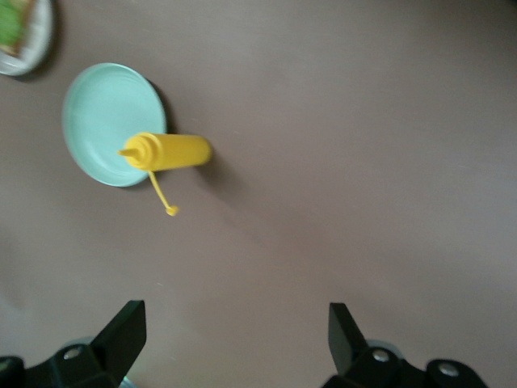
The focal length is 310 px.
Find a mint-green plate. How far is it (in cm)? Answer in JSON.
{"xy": [111, 104], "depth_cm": 52.9}
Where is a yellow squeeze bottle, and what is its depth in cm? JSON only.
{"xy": [151, 153], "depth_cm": 36.1}
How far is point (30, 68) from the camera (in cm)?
55.2
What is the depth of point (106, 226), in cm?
58.6
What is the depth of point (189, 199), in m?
0.525
